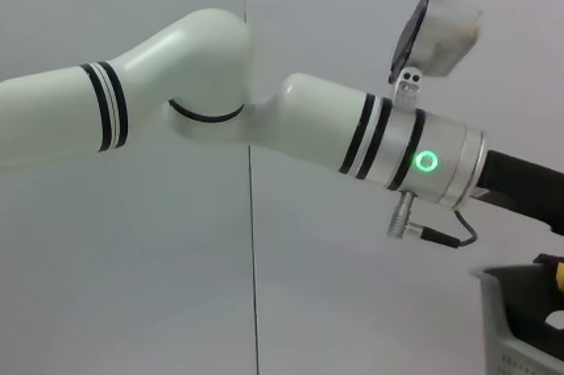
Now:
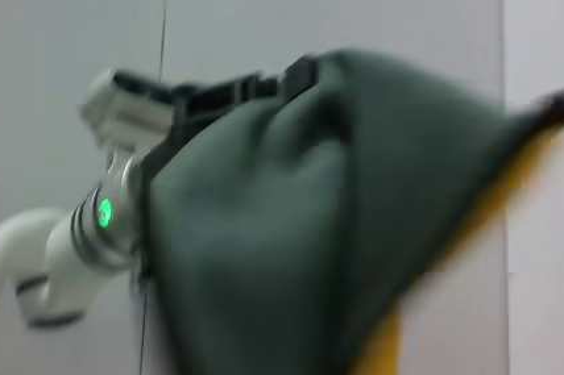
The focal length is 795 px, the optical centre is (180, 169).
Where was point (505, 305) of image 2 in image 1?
out of view
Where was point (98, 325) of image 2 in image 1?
[200, 165]
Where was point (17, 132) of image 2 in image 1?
out of view
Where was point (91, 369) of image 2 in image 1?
[198, 207]
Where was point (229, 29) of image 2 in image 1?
out of view
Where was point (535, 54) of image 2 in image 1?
out of view
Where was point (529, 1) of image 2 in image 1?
out of view
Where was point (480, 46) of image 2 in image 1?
out of view
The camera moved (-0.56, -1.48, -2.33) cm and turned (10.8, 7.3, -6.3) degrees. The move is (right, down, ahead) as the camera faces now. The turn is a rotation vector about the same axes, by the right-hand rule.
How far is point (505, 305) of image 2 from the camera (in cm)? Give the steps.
Match in image 1: out of view, so can't triangulate
Estimated depth ≈ 87.6 cm
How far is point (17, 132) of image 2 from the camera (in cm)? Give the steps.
Match in image 1: out of view, so can't triangulate
Estimated depth ≈ 77.1 cm
